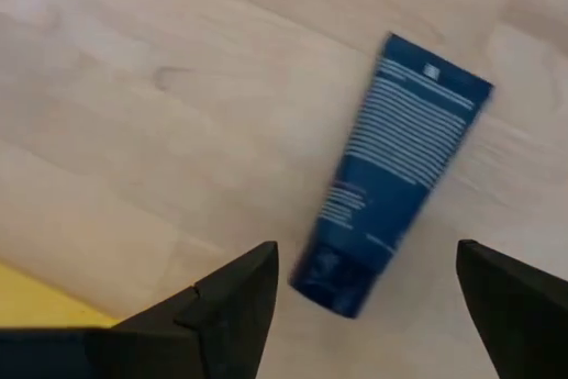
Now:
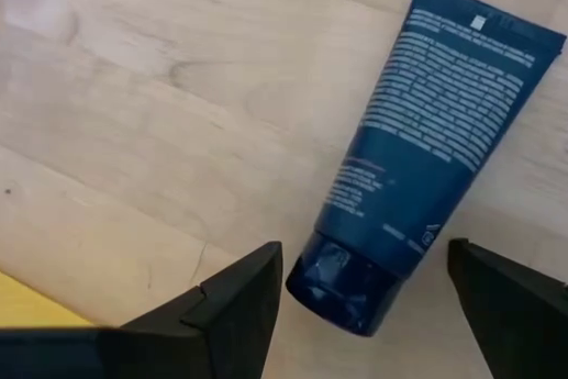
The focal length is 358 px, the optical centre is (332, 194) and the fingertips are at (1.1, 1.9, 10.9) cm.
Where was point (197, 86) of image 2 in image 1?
[180, 90]
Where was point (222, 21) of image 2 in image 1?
[206, 35]
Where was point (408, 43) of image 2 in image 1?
[381, 88]
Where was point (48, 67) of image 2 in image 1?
[30, 55]
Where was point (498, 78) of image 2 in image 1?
[447, 118]
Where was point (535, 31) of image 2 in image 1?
[473, 80]
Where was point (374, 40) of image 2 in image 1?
[341, 71]
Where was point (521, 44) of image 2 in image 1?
[463, 91]
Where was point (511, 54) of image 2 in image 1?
[456, 99]
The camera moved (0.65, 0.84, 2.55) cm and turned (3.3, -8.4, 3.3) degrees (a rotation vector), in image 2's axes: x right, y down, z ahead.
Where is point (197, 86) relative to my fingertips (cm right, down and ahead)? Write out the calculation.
Same point in image 1: (180, 90)
Lens distortion: small
Corrected for the turn = (180, 90) rotated by (-3.3, 8.4, -3.3) degrees = (236, 123)
Parallax in x = 236 - 197 = 39 px
Pixels from centre = 236 - 332 = -96 px
Depth = (focal length * move right - pixels from centre * move ahead) / parallax = (358 * 0.65 - (-96) * 2.55) / 39 = (232.7 - (-244.8)) / 39 = 477.5 / 39 = 12.2 cm
Right of the camera = (x - centre x) * depth / focal length = (197 - 332) * 12.2 / 358 = -4.6 cm
Down from the camera = (y - centre y) * depth / focal length = (86 - 194) * 12.2 / 358 = -3.7 cm
Offset = (right, down, depth) - fingertips = (-4.6, -3.7, 12.2) - (1.1, 1.9, 10.9) = (-5.7, -5.6, 1.3) cm
Would closing now pinch that exact spot? no
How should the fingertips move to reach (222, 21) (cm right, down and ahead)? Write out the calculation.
Same point in image 1: (206, 35)
Lens distortion: small
Corrected for the turn = (206, 35) rotated by (-3.3, 8.4, -3.3) degrees = (257, 70)
Parallax in y = 70 - 21 = 49 px
Pixels from centre = 70 - 194 = -124 px
Depth = (focal length * move down - pixels from centre * move ahead) / parallax = (358 * 0.84 - (-124) * 2.55) / 49 = (300.72 - (-316.2)) / 49 = 616.92 / 49 = 12.6 cm
Right of the camera = (x - centre x) * depth / focal length = (222 - 332) * 12.6 / 358 = -3.9 cm
Down from the camera = (y - centre y) * depth / focal length = (21 - 194) * 12.6 / 358 = -6.1 cm
Offset = (right, down, depth) - fingertips = (-3.9, -6.1, 12.6) - (1.1, 1.9, 10.9) = (-5.0, -8.0, 1.7) cm
Would closing now pinch that exact spot? no
